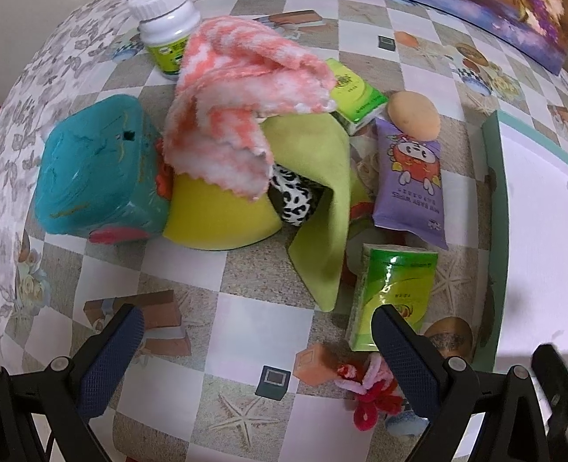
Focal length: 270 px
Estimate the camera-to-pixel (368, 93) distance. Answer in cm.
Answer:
Measured from the camera, pixel (368, 93) is 18.7cm away.
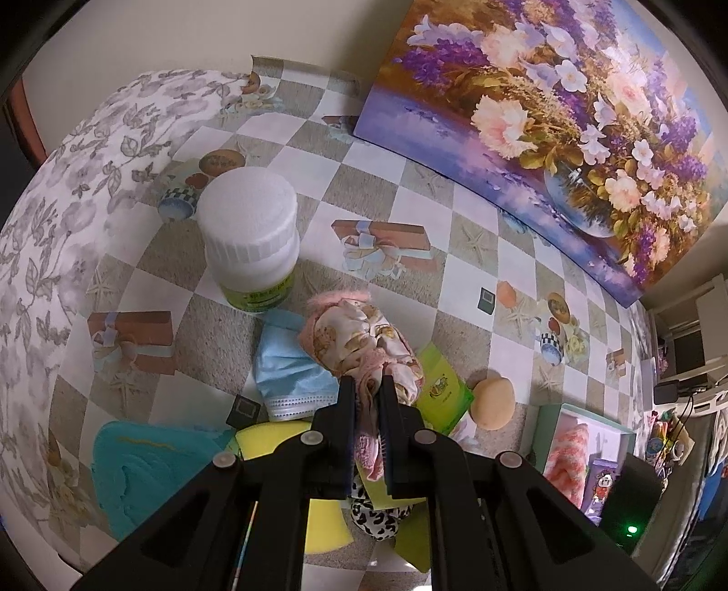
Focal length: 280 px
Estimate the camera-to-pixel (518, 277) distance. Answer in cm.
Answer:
Measured from the camera, pixel (518, 277) is 28.9cm away.
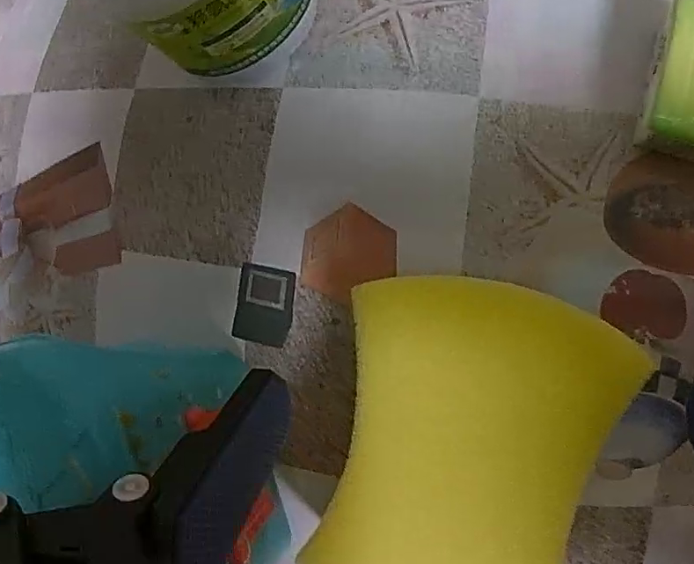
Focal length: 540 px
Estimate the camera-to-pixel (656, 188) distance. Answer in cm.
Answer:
Measured from the camera, pixel (656, 188) is 13.9cm away.
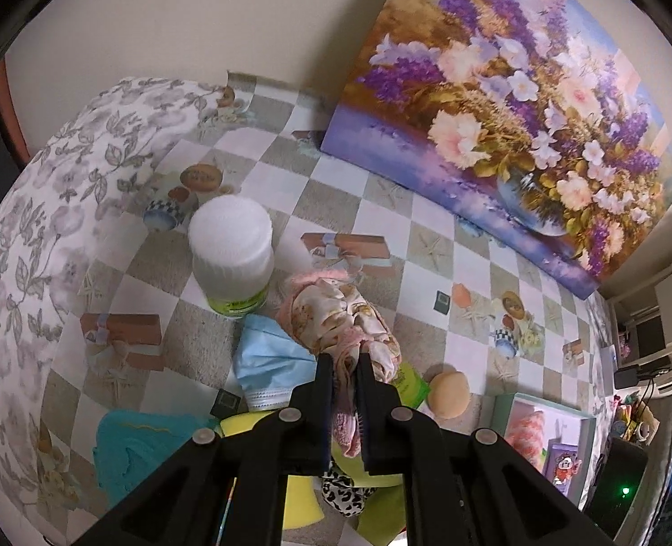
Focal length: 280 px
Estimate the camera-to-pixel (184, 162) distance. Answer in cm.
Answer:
Measured from the camera, pixel (184, 162) is 27.7cm away.
